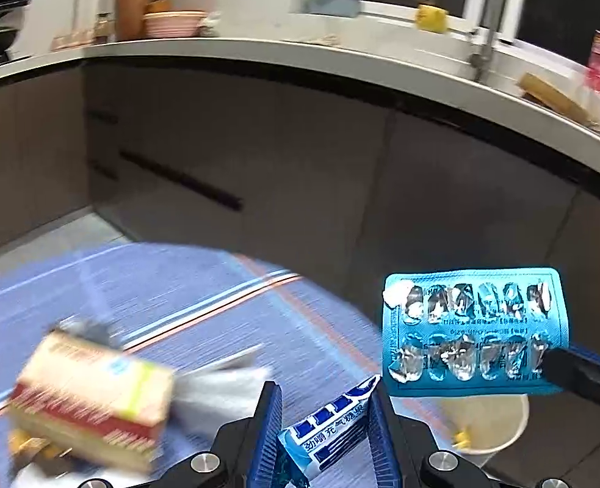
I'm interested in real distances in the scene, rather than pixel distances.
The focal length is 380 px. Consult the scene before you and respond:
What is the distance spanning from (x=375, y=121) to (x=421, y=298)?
52.0 centimetres

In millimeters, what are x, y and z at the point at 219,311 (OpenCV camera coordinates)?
(-76, 62, 345)

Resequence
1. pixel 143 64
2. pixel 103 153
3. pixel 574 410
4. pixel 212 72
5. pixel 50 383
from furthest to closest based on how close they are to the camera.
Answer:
1. pixel 103 153
2. pixel 143 64
3. pixel 212 72
4. pixel 574 410
5. pixel 50 383

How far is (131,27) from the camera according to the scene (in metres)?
1.456

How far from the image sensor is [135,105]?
109.1 cm

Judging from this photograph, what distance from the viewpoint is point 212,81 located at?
84.2 cm

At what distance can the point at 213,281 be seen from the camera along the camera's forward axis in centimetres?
38.0

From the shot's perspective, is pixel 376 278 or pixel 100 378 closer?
pixel 100 378

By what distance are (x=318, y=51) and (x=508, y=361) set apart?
0.644 metres

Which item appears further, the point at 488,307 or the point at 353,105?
the point at 353,105

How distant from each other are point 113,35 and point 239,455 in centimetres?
200.0

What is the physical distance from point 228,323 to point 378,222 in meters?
0.444

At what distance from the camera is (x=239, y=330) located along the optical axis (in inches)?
12.84

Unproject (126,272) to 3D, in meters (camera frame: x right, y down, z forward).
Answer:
(-0.190, 0.025, 0.380)

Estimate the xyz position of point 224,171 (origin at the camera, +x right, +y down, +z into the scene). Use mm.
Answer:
(-191, -185, 928)

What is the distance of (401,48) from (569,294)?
0.911m

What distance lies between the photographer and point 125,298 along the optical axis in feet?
1.136

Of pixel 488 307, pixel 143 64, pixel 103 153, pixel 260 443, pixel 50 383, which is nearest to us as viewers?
pixel 260 443

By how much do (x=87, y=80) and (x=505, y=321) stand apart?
164.1 centimetres

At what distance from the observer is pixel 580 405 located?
528 millimetres

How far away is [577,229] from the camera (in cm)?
46.6

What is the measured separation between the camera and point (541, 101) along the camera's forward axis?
636 millimetres

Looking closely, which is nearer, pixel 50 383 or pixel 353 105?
pixel 50 383
